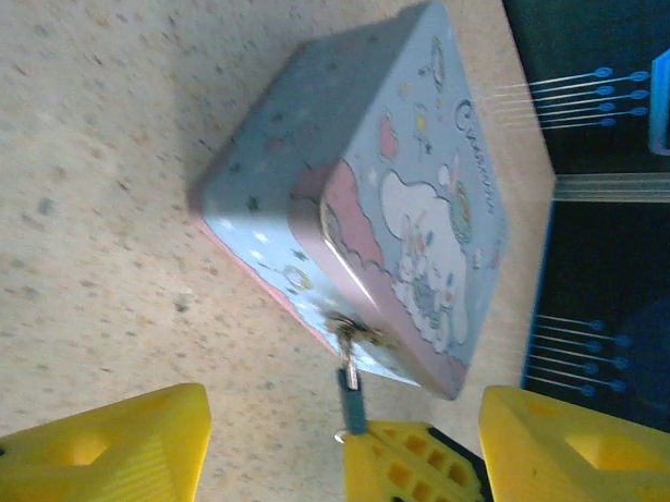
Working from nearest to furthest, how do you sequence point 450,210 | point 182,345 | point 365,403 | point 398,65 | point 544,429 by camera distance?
point 544,429
point 398,65
point 182,345
point 450,210
point 365,403

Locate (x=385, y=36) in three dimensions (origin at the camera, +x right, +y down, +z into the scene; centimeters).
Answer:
(2.1, -9.1, 17.9)

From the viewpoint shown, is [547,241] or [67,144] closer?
[67,144]

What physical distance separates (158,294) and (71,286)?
33mm

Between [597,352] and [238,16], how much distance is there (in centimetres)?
74.9

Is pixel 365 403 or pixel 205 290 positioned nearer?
pixel 205 290

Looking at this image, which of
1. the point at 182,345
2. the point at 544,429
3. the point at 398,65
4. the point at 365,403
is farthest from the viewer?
the point at 365,403

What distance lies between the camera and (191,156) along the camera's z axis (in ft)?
0.58

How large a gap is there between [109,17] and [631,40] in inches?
22.93

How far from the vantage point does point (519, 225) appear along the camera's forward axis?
596 mm

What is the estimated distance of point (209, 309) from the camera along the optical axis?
0.630 feet

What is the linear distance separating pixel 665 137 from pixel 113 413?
80.3 centimetres

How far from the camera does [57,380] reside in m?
0.14

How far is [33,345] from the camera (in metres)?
0.14

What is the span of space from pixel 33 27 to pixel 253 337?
0.491 feet

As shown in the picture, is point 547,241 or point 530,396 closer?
point 530,396

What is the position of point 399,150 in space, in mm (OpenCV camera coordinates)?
(25, -39, 165)

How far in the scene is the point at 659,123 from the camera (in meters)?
0.61

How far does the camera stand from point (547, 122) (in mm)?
674

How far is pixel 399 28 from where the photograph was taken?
0.18m

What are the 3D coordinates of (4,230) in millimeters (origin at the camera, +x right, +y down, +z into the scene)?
(-101, -6, 129)

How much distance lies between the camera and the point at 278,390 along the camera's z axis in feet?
0.76

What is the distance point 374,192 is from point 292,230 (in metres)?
0.04
